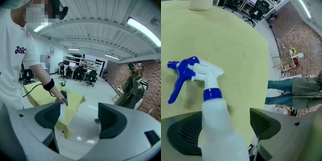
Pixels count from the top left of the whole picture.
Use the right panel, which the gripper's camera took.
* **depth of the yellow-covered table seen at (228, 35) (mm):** 152
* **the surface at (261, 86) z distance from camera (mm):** 209
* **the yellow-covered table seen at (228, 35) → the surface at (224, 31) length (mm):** 22
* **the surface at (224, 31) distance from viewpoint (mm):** 146
